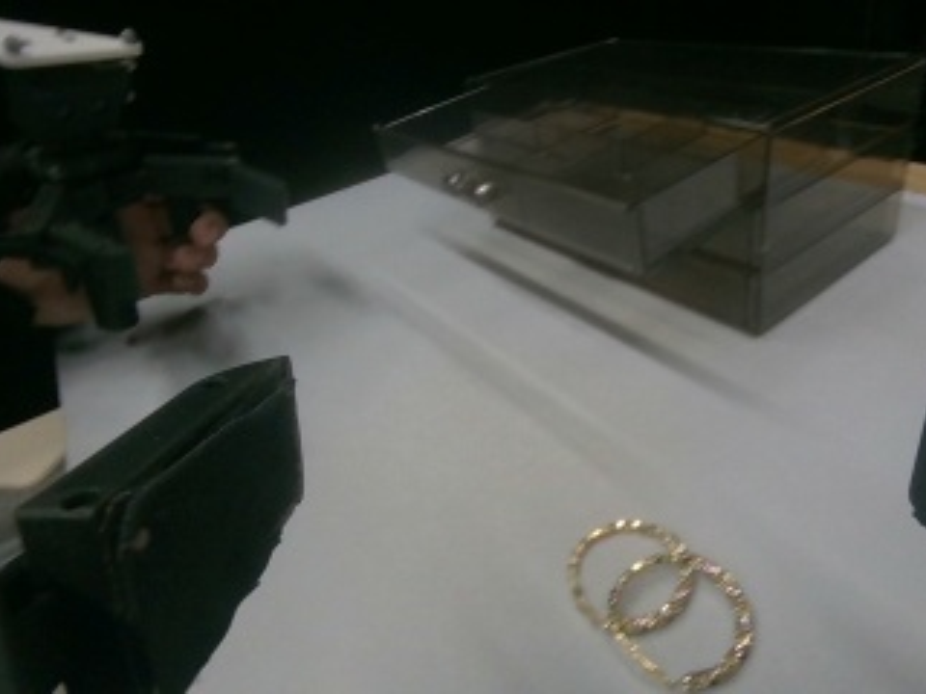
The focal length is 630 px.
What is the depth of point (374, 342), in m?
0.36
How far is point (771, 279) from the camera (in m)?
0.30
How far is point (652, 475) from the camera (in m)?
0.25
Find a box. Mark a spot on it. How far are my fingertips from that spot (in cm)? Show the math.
Where the fingertips would meet: pixel (589, 383), depth ≈ 11.2 cm
Box: pixel (742, 212), depth ≈ 27.8 cm
Ahead = object depth - fingertip depth = 27.8 - 11.2 = 16.6 cm
Right of the fingertips ≈ 8.1 cm
Down from the fingertips ≈ -6.6 cm
Total distance = √(ahead² + right² + down²) = √(16.6² + 8.1² + (-6.6)²) = 19.6 cm
